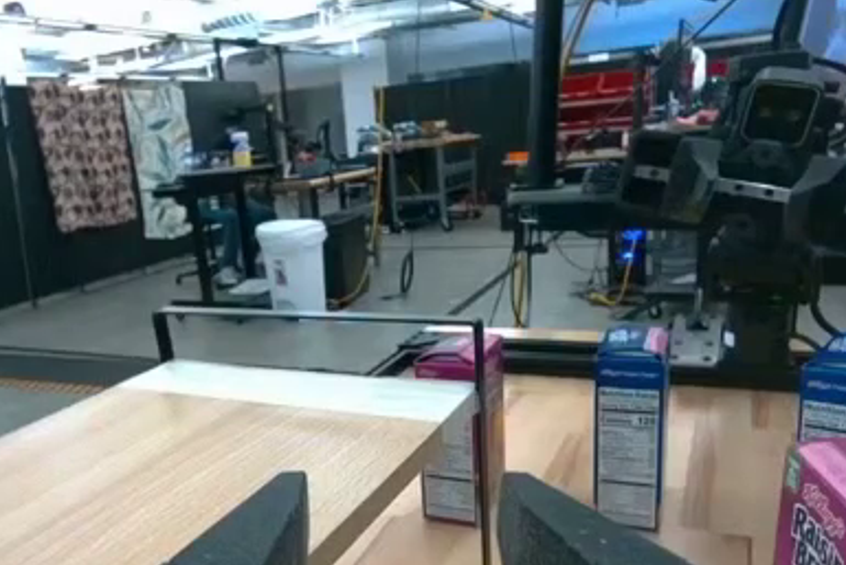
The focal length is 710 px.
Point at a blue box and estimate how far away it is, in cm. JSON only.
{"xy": [633, 368], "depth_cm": 44.5}
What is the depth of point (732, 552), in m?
0.443
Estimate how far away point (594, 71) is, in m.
3.749
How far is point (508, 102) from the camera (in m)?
5.388
